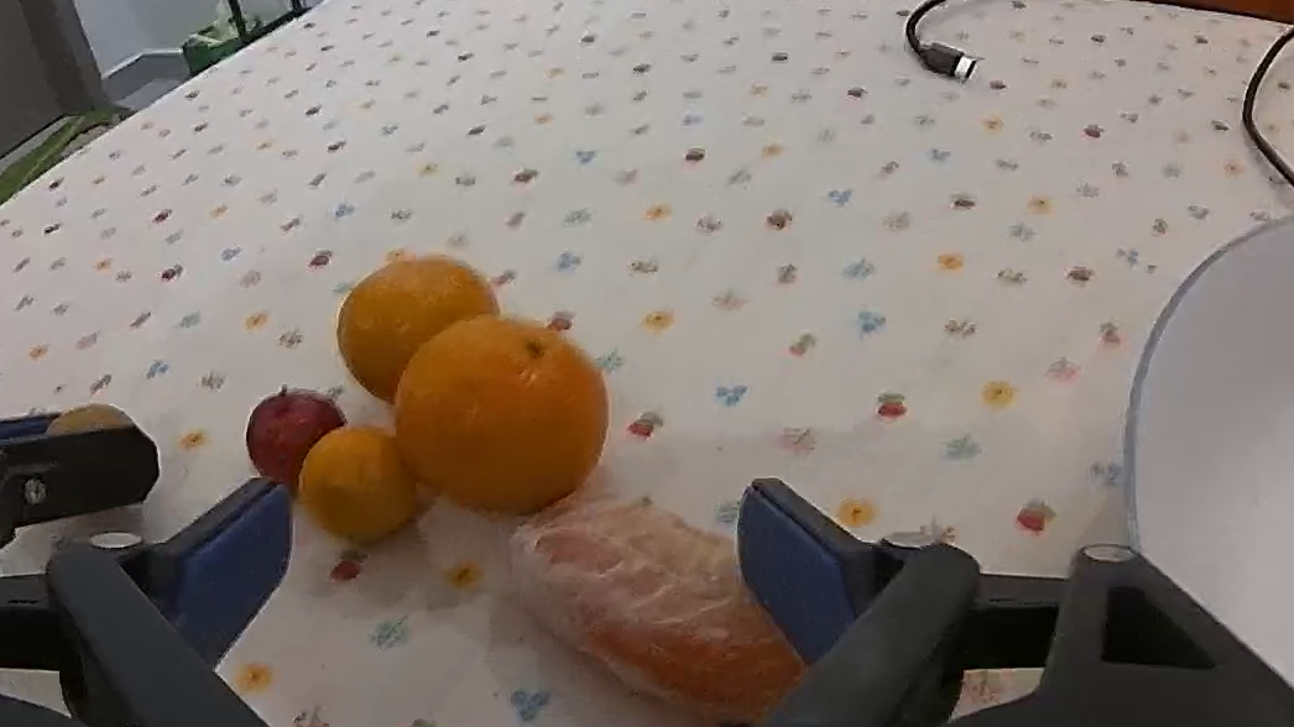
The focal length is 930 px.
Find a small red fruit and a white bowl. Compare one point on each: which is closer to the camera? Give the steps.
Small red fruit: pixel (293, 429), depth ≈ 20.1 cm
White bowl: pixel (1278, 396), depth ≈ 14.4 cm
Depths: 14.4 < 20.1
Answer: white bowl
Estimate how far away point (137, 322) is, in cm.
28.4
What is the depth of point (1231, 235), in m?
0.213
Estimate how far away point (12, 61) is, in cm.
251.2
